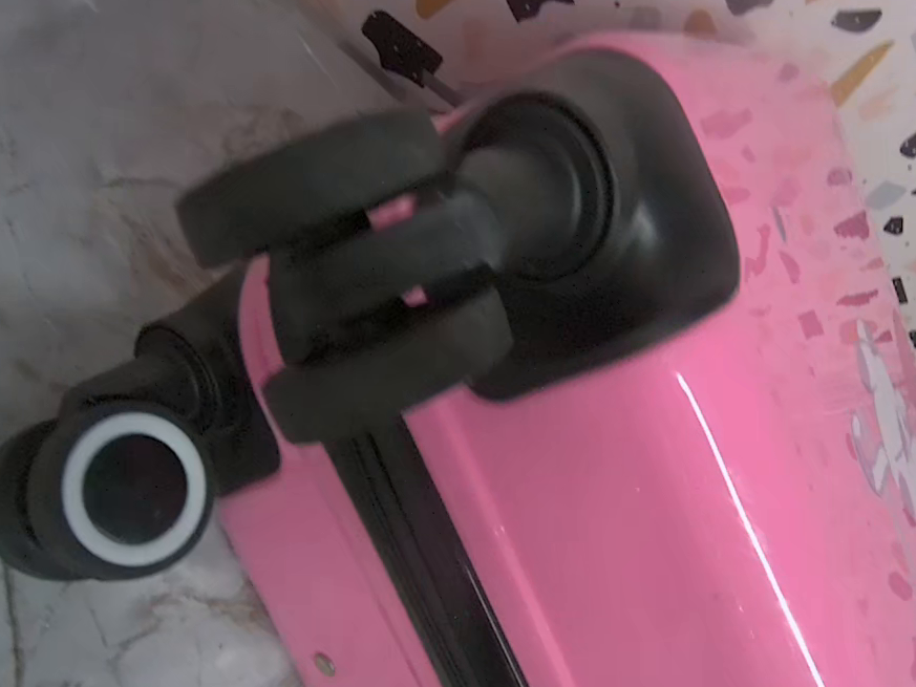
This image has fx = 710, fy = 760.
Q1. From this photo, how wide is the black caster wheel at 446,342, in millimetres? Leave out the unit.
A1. 17

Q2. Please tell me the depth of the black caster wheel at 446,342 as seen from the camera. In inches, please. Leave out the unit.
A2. 5.5

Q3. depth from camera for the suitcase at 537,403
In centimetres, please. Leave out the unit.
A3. 19.6

